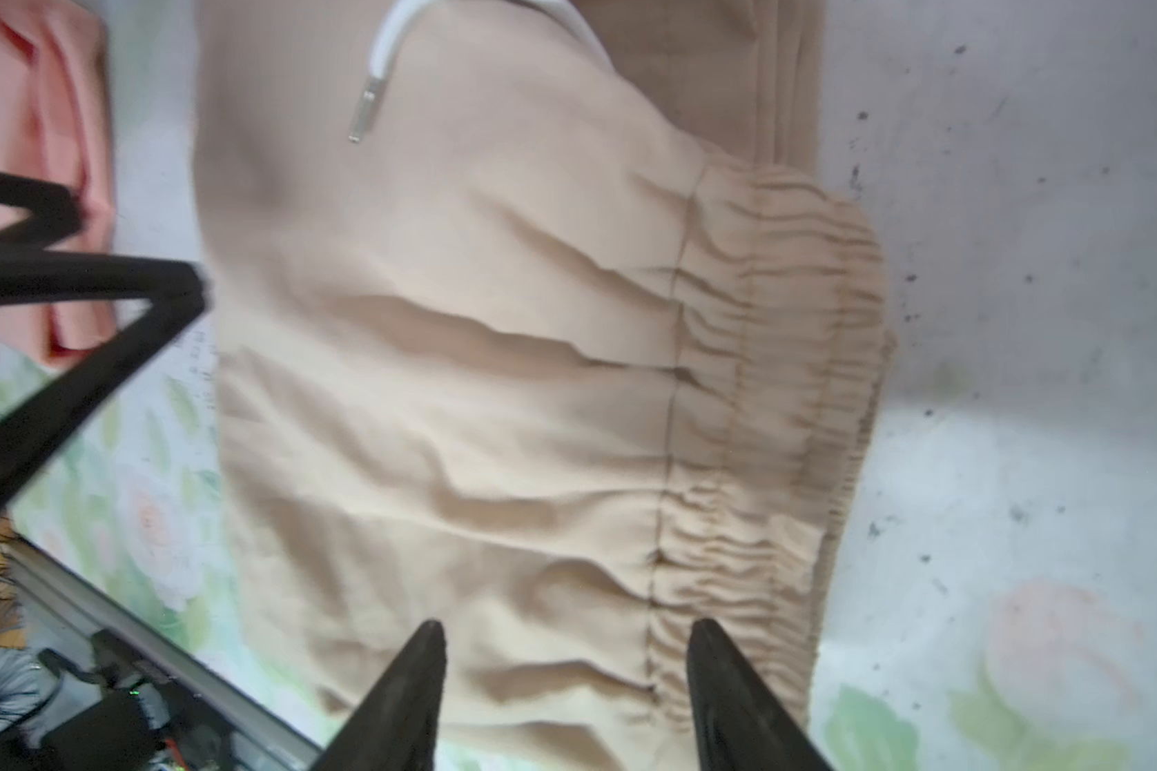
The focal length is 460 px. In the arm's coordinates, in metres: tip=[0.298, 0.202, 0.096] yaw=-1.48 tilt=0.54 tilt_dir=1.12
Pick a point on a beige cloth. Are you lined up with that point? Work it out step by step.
Beige cloth: pixel (549, 320)
Going straight down, the gripper lands at: (625, 549)
Gap right in the picture ≈ -0.021 m
Gap up in the picture ≈ 0.058 m
Picture right, in the arm's axes = (cos(yaw), sin(yaw)) = (cos(-1.48), sin(-1.48)) = (0.091, -0.996)
Picture up, in the arm's axes = (-sin(yaw), cos(yaw)) = (0.996, 0.091)
Move = gap right × picture right + gap up × picture up = -0.021 × (0.091, -0.996) + 0.058 × (0.996, 0.091) = (0.056, 0.026) m
New position = tip + move = (0.298, 0.202) + (0.056, 0.026) = (0.354, 0.228) m
Length of the move = √(0.056² + 0.026²) = 0.062 m
Lined up (within 0.02 m)? 0.062 ≥ 0.02, so no
